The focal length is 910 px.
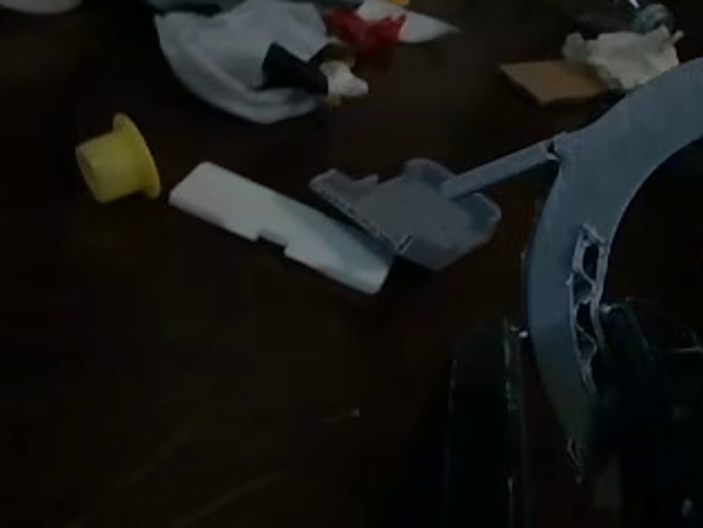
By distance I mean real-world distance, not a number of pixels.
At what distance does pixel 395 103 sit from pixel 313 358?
7.58 inches

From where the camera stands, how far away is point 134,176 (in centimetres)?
35.4

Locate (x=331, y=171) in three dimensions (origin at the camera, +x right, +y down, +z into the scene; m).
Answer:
(-0.008, -0.038, 0.376)

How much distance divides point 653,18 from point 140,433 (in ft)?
1.45

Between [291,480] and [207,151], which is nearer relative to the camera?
[291,480]

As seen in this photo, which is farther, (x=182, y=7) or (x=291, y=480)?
(x=182, y=7)

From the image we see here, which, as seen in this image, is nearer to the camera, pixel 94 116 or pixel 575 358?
pixel 575 358

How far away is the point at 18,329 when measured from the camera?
302 mm

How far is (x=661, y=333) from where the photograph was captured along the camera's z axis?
0.304 ft

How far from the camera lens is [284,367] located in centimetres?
31.5

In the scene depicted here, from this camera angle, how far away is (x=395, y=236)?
35.7cm

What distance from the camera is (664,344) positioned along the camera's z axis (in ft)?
0.29

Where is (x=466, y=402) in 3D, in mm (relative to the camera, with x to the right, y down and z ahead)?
(11, 13, 85)

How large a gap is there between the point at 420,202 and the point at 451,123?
3.97 inches

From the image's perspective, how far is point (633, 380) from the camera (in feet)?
0.29

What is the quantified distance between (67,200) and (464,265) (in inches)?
6.15

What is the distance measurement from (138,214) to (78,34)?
0.14m

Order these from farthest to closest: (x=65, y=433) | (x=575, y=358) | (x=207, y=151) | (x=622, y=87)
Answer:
(x=622, y=87) > (x=207, y=151) > (x=65, y=433) > (x=575, y=358)

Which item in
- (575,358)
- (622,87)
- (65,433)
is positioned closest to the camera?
(575,358)

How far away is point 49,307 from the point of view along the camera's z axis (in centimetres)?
31.2

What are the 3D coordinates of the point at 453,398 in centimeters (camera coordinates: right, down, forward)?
(1.0, 1.3, 8.7)

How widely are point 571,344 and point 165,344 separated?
227 mm

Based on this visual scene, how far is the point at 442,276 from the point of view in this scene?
369mm
